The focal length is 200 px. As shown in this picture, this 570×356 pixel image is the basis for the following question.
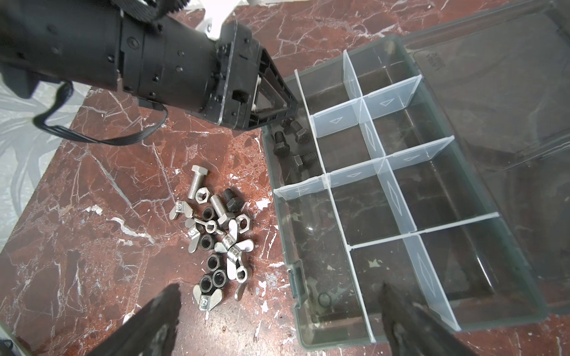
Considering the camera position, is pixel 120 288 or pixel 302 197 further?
pixel 120 288

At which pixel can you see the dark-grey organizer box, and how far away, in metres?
(303, 327), 0.206 metres

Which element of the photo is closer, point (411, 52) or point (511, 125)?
point (511, 125)

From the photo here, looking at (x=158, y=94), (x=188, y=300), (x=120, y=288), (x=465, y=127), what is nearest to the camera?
(x=158, y=94)

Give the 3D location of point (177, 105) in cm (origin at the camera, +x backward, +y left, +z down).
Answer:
(-15.3, 7.6, -5.3)

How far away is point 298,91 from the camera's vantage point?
0.30 m

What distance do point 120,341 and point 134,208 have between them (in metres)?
0.36

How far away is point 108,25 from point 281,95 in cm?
13.1

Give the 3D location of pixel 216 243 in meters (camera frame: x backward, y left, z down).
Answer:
(-0.288, 0.087, 0.086)

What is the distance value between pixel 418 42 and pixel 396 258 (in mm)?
287

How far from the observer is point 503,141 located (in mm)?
230

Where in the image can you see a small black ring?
(324, 298)

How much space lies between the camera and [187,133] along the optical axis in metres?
0.37

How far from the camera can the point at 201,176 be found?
1.053ft

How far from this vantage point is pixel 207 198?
0.31 m

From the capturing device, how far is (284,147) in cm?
28.6

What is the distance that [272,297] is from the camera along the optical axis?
0.26m

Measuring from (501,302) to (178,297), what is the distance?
0.924 ft

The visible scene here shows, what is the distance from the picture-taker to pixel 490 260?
195 mm
